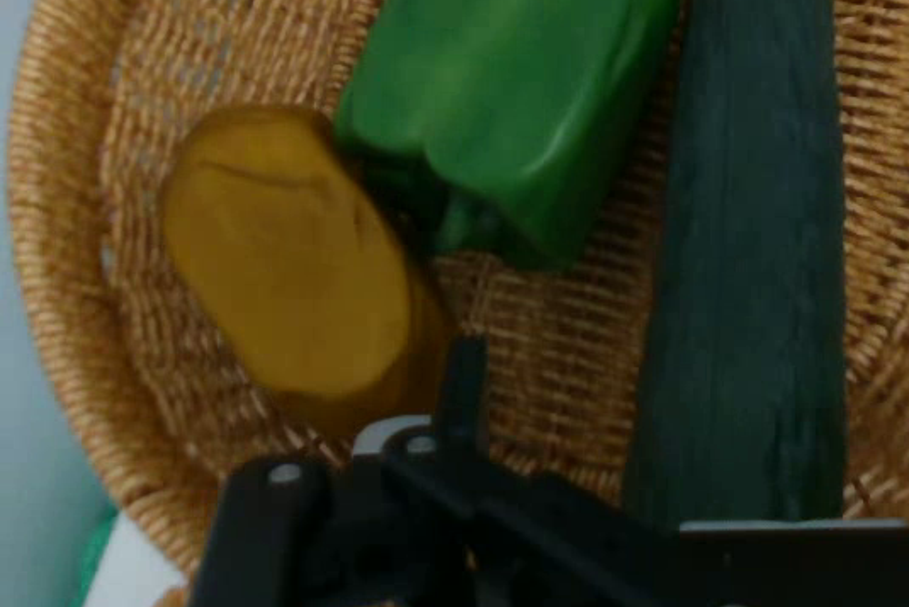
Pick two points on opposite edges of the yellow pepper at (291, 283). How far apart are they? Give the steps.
Physical size ≈ 4.4 cm
Endpoints: (221, 332), (386, 218)
Apparent size = √((386 - 221)² + (332 - 218)²) = 201 px
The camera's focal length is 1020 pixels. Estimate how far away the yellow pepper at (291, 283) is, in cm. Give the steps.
Distance = focal length × physical size / apparent size = 1020 × 4.4 / 201 = 22.3 cm
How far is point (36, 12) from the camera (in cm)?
24.3
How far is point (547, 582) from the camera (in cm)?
11.2
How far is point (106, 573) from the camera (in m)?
0.303
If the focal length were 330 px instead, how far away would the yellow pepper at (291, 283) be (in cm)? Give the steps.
Distance = focal length × physical size / apparent size = 330 × 4.4 / 201 = 7.2 cm
